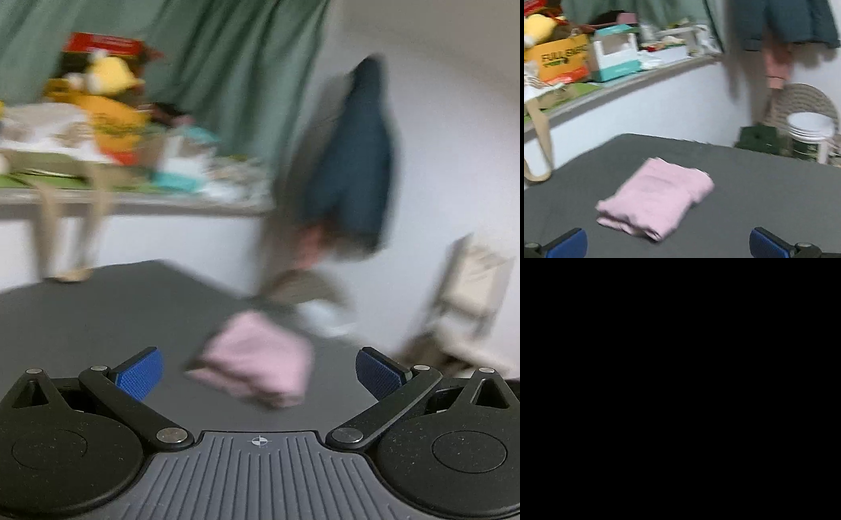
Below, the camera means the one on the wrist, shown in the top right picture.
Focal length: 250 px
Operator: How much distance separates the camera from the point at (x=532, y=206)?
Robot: 18.4 inches
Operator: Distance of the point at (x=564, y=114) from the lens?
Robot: 25.7 inches
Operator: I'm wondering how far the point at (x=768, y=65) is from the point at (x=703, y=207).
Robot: 40.7 inches
